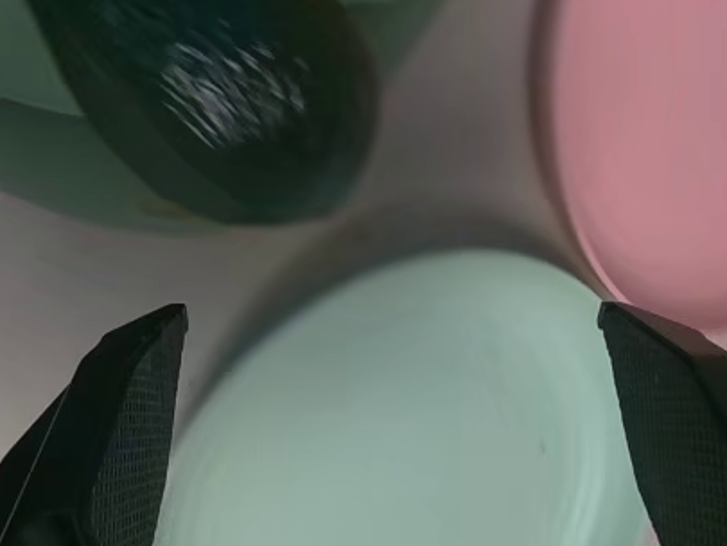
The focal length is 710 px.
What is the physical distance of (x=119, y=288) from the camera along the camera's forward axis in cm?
18.7

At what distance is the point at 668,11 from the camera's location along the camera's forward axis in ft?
0.798

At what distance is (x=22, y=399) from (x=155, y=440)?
3.83 inches

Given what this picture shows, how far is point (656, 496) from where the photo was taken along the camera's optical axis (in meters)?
0.106

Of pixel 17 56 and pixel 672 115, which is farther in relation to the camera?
pixel 672 115

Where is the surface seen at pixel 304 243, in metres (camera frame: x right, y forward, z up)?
(-0.018, 0.208, 0.009)

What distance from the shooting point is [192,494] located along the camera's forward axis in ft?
0.671

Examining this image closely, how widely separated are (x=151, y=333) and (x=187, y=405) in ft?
0.322

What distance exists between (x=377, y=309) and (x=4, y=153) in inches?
4.33

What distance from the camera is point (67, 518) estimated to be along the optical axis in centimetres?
7.5

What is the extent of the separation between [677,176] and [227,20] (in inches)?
7.06

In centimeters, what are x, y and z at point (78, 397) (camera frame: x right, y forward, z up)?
(-3.8, 9.1, -1.6)

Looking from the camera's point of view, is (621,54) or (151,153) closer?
(151,153)

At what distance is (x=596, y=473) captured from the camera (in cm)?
27.3

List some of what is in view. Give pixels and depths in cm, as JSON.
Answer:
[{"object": "mint green plate", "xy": [401, 466], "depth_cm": 23.9}, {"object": "avocado", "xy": [196, 44], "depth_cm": 15.0}]

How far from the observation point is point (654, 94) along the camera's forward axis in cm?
24.7

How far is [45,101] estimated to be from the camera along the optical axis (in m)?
0.171
